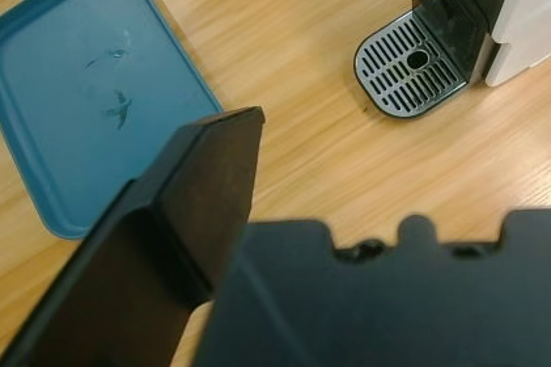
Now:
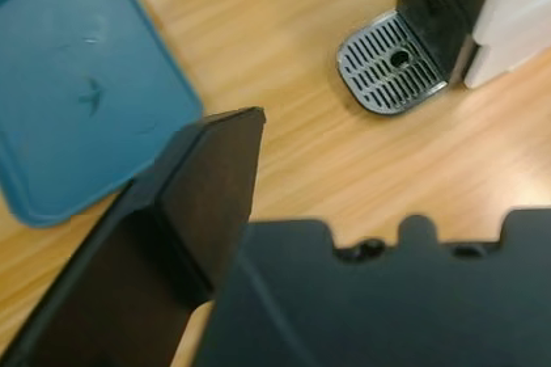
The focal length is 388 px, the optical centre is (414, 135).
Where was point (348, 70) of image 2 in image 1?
[365, 73]
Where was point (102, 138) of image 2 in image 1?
[132, 149]
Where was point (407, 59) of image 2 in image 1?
[425, 60]
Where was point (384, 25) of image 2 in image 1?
[400, 26]
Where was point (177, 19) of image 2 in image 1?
[199, 29]
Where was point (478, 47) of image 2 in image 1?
[498, 45]
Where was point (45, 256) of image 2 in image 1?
hidden
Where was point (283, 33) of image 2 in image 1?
[302, 38]
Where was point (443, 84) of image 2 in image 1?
[462, 84]
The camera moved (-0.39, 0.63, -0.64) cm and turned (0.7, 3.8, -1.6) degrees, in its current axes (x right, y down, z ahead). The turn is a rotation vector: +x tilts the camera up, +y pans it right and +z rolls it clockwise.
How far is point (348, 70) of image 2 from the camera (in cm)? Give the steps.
Same point in image 1: (365, 73)
Lens distortion: small
Corrected for the turn = (365, 73) rotated by (-0.7, -3.8, 1.6) degrees = (340, 76)
Parallax in x = 340 - 348 = -8 px, too small to triangulate
Depth by eye ≈ 33.5 cm
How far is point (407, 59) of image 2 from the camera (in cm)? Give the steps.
Same point in image 1: (425, 60)
Lens distortion: small
Corrected for the turn = (425, 60) rotated by (-0.7, -3.8, 1.6) degrees = (401, 65)
Parallax in x = 401 - 407 = -6 px, too small to triangulate
Depth by eye ≈ 33.9 cm
